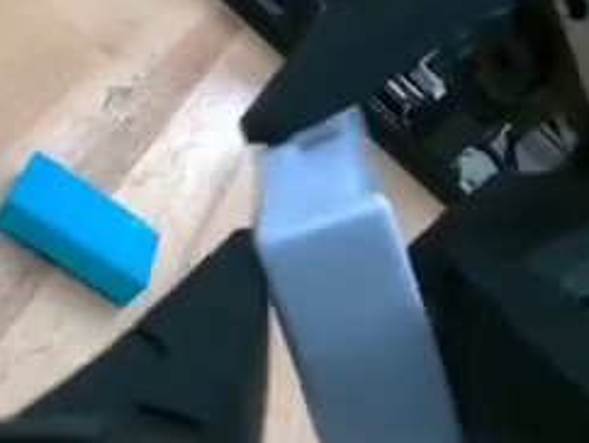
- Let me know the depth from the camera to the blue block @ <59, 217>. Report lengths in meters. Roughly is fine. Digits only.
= 0.29
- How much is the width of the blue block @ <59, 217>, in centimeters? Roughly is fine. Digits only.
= 3
